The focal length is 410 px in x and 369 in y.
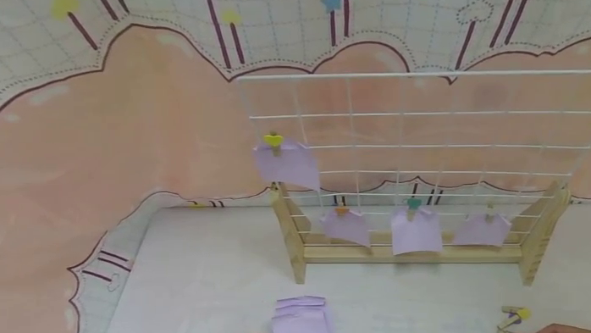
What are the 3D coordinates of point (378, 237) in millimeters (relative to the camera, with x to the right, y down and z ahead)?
(117, 111, 561)

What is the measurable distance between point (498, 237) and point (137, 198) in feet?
1.827

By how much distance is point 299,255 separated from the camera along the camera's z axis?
610mm

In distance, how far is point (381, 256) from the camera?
613 mm

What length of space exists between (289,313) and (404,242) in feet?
0.679

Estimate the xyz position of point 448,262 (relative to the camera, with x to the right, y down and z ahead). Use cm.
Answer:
(23.9, 16.4, 59.5)

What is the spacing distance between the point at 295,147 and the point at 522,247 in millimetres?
389

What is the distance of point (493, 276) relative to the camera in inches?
22.83

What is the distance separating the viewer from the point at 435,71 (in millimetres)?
427

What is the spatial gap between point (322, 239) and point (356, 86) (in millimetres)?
290

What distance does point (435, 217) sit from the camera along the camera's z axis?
0.525 m

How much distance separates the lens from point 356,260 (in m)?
0.620

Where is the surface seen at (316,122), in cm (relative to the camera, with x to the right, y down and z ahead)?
(2.8, -6.0, 52.1)

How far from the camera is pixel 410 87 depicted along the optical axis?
44.8 cm

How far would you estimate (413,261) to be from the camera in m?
0.612

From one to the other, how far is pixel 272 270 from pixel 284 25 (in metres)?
0.419

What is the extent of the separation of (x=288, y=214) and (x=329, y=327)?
19.3cm

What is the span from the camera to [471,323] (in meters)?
0.531
